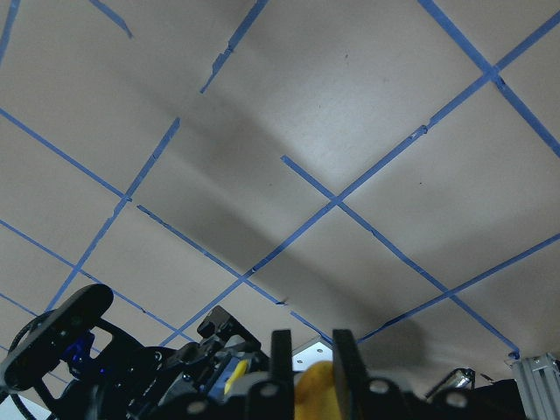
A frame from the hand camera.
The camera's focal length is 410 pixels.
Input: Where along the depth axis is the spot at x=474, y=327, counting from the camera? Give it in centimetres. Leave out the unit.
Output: 68.8
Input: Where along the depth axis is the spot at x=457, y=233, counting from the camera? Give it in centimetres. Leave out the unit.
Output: 58.3
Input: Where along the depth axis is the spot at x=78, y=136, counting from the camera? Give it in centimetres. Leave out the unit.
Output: 60.7
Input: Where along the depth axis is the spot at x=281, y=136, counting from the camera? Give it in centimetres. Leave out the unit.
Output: 54.5
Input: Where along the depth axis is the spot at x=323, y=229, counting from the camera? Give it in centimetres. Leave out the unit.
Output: 62.4
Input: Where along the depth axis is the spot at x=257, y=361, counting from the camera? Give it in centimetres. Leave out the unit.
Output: 21.8
